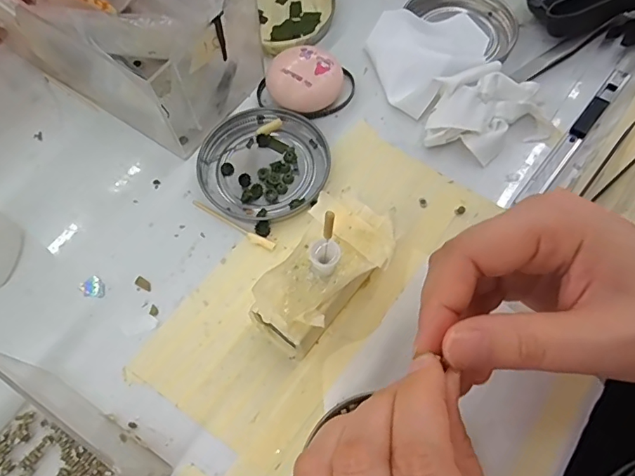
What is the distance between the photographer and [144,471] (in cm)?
22.4

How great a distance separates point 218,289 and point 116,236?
7.3 cm

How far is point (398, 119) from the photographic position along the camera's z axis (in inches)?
12.17

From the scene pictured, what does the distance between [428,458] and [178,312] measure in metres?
0.17

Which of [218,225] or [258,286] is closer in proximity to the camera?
[258,286]

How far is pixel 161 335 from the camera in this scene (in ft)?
0.84

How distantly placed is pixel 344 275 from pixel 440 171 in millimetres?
106

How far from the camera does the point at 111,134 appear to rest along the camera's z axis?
0.31 metres

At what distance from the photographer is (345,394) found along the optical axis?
239 millimetres

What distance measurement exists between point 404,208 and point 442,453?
0.554 feet

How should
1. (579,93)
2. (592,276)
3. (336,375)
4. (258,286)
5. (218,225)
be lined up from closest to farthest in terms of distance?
1. (592,276)
2. (258,286)
3. (336,375)
4. (218,225)
5. (579,93)

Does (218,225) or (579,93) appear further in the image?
(579,93)

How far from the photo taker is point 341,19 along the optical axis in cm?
34.4

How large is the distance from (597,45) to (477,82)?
0.11 m

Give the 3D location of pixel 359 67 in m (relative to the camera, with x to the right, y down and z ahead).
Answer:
(0.029, -0.119, 0.331)

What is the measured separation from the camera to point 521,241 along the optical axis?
0.566 feet

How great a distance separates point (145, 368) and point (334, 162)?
6.37 inches

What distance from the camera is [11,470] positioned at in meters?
0.22

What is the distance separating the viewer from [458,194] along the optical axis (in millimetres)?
287

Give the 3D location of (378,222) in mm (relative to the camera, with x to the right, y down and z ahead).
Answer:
(31, -8, 242)

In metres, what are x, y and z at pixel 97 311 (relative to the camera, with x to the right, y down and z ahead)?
(-0.122, 0.041, 0.262)

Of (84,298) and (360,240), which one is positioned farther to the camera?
(84,298)

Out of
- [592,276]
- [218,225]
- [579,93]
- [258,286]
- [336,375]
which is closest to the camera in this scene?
[592,276]
